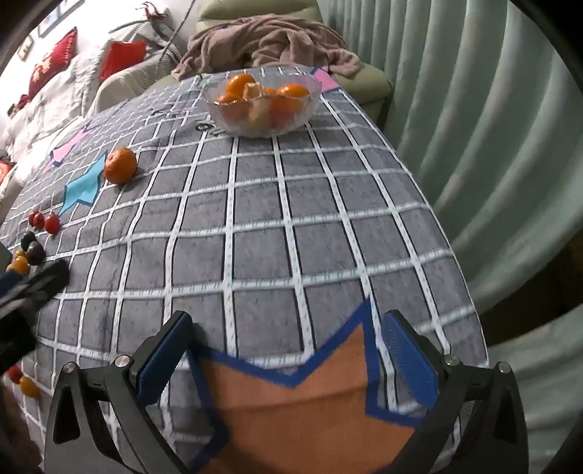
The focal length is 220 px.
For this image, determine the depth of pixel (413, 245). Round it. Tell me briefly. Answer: Maybe 0.13 metres.
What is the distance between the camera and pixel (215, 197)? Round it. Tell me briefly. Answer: Approximately 0.16 metres.
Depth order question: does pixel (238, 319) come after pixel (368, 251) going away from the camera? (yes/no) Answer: No
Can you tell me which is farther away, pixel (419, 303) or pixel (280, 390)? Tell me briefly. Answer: Pixel (419, 303) is further away.
